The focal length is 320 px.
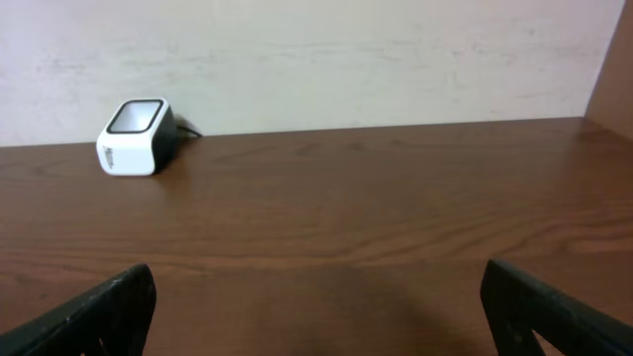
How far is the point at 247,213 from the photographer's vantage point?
401mm

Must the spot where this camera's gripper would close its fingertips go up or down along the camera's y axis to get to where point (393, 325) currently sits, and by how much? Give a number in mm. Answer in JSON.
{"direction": "down", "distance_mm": 87}

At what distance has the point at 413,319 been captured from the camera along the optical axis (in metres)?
0.27

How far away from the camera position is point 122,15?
0.50m

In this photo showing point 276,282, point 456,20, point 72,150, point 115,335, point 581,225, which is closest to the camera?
point 115,335

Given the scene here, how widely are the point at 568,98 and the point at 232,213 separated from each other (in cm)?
63.3

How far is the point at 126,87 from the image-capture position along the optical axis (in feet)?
1.84

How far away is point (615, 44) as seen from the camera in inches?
21.10

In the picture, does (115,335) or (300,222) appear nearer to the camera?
(115,335)

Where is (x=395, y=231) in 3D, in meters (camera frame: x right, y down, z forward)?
(0.091, 0.062, 0.360)

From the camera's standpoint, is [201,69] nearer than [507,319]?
No

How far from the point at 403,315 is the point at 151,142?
0.41m

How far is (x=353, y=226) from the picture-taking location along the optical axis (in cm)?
36.9

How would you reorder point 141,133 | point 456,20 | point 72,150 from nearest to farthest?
point 141,133 < point 456,20 < point 72,150

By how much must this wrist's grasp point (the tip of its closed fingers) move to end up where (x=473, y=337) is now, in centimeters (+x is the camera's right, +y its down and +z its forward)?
(12.6, 9.2, 15.5)

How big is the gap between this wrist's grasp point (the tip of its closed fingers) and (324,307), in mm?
202

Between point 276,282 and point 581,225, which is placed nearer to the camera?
point 276,282

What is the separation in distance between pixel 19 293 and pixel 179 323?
6.86 inches

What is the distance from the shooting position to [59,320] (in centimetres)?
6.5

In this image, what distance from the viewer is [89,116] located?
1.923ft

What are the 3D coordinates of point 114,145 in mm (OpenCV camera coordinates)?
(-291, -45, 466)

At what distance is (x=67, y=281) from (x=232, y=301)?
0.17m

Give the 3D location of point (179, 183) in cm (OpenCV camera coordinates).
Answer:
(-19.6, 1.0, 47.0)

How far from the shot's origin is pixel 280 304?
285 millimetres

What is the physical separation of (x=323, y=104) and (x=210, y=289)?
1.273 ft

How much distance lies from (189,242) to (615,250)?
445 millimetres

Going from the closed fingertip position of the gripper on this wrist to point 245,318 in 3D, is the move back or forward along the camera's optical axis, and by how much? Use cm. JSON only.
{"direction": "forward", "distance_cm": 17.9}
